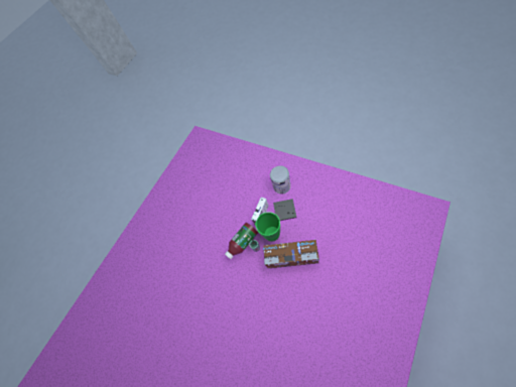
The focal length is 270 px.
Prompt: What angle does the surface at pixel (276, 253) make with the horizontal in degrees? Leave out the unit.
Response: 0

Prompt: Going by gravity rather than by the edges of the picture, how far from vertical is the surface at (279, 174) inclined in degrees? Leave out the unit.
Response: 89

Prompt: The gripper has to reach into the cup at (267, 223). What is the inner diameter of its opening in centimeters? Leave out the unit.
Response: 8.1

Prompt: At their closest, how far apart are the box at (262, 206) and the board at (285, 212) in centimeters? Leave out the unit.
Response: 2.0

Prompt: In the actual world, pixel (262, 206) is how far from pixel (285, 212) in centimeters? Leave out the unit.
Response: 10.0

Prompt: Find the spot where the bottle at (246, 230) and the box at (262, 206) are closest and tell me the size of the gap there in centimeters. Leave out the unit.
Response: 1.9

